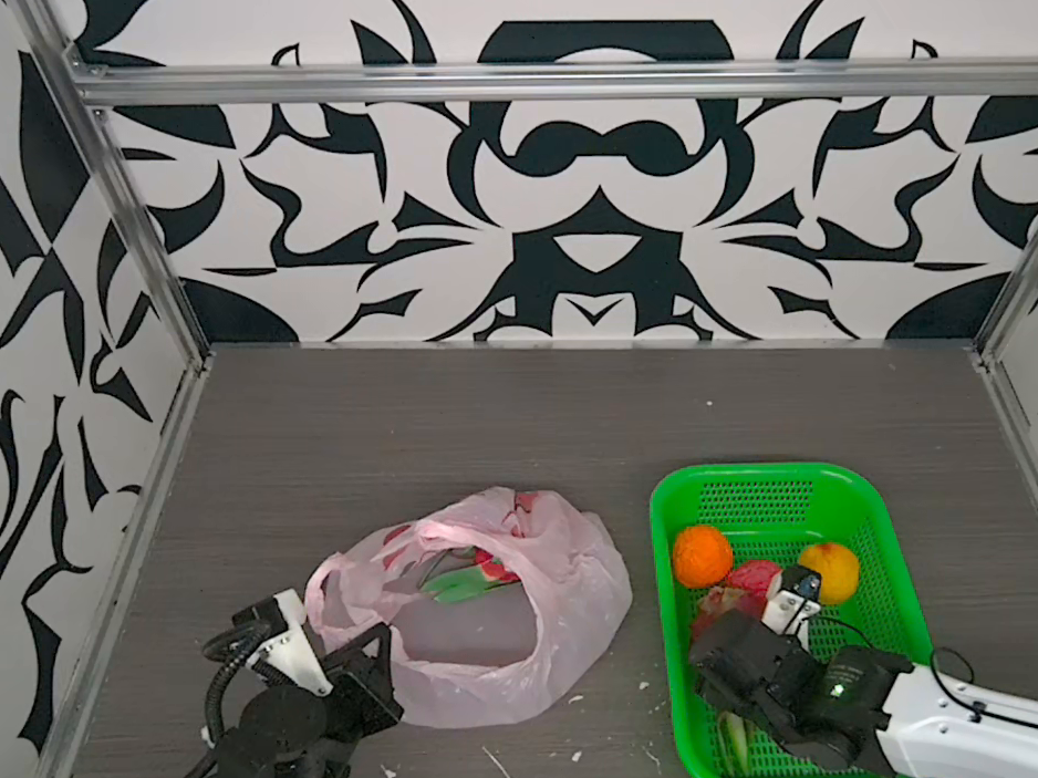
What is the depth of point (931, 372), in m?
1.242
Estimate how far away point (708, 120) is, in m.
1.024
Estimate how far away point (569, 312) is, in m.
1.247
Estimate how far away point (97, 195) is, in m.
1.050
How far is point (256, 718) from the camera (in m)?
0.567
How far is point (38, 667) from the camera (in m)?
0.917
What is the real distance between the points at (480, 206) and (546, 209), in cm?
8.7
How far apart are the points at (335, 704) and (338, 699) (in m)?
0.004
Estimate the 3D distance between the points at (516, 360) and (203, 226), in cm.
46.7
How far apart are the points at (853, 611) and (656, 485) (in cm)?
26.6
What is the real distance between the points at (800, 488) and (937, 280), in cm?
43.2
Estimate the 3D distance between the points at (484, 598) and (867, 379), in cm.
68.6
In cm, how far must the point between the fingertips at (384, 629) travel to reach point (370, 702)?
10.7
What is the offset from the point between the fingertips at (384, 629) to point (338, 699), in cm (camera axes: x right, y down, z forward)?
-1.5, 3.2, -10.4
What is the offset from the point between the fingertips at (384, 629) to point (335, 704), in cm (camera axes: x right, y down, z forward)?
-1.6, 3.5, -10.8
